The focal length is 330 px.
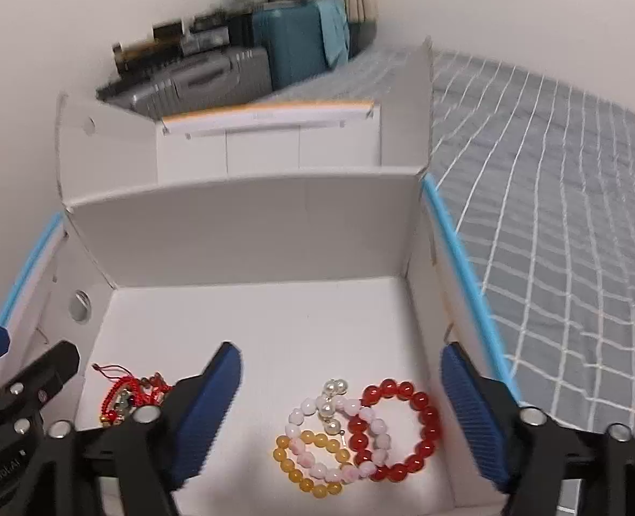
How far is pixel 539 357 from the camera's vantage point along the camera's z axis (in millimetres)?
239

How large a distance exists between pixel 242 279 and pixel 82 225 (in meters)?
0.177

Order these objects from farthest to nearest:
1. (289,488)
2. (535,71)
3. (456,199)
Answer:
(535,71) → (456,199) → (289,488)

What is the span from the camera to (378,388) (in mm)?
235

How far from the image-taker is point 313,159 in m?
0.461

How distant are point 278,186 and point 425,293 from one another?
0.466ft

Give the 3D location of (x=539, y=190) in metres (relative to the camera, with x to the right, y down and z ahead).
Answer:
(0.361, -0.114, 0.448)

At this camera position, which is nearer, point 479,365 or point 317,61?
point 479,365

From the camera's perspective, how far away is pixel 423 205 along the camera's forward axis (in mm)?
243

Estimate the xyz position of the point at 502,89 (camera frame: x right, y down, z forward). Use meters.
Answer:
(0.517, -0.489, 0.754)

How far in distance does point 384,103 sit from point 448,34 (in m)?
0.838

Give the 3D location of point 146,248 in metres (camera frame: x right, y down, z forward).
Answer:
(-0.167, -0.010, 0.293)

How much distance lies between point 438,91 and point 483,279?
2.262 feet

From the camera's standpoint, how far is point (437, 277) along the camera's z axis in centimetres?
21.6

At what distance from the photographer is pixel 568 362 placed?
0.754 feet

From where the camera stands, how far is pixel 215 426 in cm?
8.6

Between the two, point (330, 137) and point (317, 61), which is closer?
point (330, 137)

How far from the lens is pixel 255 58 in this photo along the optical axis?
2.562 feet

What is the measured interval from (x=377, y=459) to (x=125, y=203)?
0.946 feet

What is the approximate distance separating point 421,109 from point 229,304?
250mm

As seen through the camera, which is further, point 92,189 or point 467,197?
point 467,197

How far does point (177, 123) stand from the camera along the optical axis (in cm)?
45.2

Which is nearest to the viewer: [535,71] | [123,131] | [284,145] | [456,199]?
[123,131]
